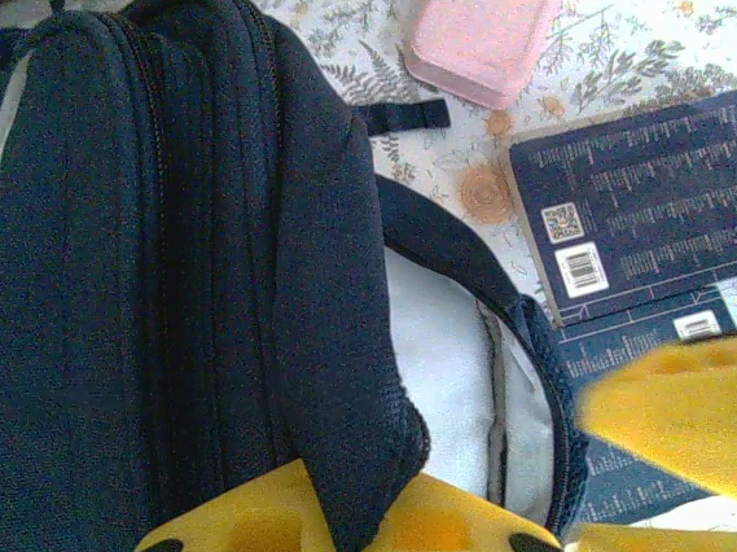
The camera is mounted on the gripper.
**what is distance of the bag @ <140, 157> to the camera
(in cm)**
11.4 cm

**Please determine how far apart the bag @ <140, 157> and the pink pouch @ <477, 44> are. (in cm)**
30.8 cm

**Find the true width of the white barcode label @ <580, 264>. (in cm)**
2.9 cm

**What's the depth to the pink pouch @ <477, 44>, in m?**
0.347 m

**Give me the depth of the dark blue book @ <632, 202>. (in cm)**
35.2 cm

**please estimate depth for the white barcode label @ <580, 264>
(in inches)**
13.5 in

